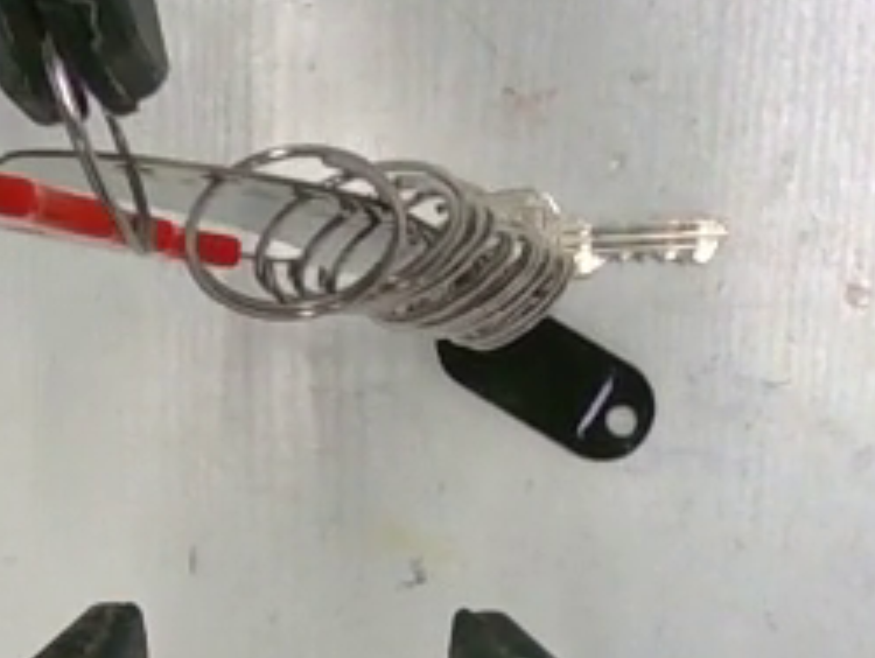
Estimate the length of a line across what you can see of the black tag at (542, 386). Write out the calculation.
Real size: about 2.1 cm
Edge pixels: (523, 420), (575, 333)
Size in pixels = sqrt((575 - 523)^2 + (420 - 333)^2) = 101 px
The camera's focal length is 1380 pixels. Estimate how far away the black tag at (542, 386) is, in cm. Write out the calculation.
Depth = focal length * real size / size in pixels = 1380 * 2.1 / 101 = 28.7 cm
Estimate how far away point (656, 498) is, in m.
0.285
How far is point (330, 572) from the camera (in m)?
0.302
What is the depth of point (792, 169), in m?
0.275
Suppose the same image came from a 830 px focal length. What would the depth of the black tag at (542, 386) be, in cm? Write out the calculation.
Depth = focal length * real size / size in pixels = 830 * 2.1 / 101 = 17.3 cm
